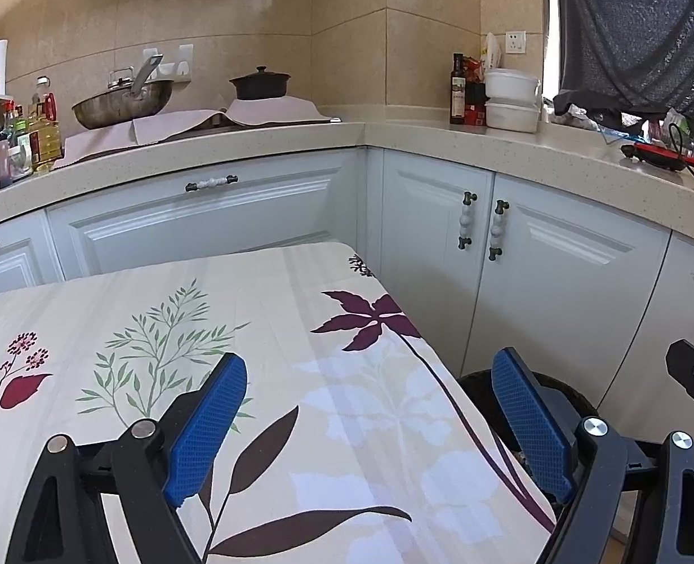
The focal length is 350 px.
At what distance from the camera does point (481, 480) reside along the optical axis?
0.198m

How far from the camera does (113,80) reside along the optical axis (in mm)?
676

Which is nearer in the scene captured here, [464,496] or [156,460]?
[156,460]

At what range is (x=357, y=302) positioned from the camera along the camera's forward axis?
0.411m

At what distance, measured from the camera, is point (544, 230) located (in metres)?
0.524

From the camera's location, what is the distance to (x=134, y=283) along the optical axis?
457 mm

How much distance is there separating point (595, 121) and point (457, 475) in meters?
1.025

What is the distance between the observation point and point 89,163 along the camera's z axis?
520 mm

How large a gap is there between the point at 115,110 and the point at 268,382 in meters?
0.819

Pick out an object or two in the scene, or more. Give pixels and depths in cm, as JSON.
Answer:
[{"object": "table", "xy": [262, 337], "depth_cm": 35.1}, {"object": "dark pot", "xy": [259, 87], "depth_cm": 89.1}, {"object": "wok", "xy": [121, 103], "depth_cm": 64.7}, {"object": "beige counter", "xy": [533, 151], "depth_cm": 46.8}]

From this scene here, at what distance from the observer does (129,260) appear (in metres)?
0.663

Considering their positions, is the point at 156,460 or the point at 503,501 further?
the point at 503,501

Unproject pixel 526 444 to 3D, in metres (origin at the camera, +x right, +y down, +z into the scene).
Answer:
(0.050, 0.047, 0.080)

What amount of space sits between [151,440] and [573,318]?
0.630 meters

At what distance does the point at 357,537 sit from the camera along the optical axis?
0.556 ft

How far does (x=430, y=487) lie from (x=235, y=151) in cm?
71.0

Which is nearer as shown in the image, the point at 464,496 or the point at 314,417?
the point at 464,496

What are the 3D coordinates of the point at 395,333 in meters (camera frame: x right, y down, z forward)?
(0.049, 0.054, 0.352)
